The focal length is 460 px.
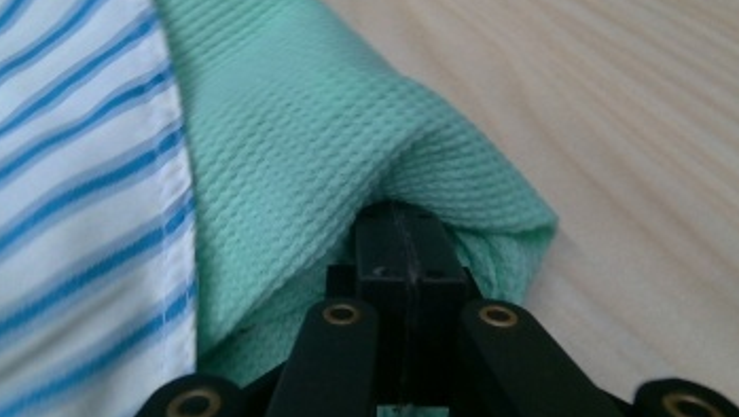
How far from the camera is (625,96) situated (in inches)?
5.26

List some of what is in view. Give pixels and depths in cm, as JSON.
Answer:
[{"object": "striped cloth", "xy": [26, 151], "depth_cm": 10.4}]

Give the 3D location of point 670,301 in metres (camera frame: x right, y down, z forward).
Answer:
(0.071, 0.022, 0.112)

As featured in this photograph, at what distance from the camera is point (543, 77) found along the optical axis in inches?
5.36

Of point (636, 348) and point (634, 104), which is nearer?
point (636, 348)

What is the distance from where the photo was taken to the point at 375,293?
74 mm

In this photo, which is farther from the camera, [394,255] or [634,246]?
[634,246]

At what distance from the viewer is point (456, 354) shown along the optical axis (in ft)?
0.237

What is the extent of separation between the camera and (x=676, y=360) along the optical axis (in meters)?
0.107

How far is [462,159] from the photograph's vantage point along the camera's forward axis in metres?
0.091

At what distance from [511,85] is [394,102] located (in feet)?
0.207

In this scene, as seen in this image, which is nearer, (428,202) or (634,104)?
(428,202)

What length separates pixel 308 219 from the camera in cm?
8.4

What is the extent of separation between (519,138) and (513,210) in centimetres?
4.0

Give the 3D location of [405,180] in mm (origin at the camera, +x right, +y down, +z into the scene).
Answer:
(7, -5, 92)

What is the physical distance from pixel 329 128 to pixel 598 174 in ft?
0.260

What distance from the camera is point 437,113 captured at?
0.287 feet

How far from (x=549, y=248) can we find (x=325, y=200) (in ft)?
0.184
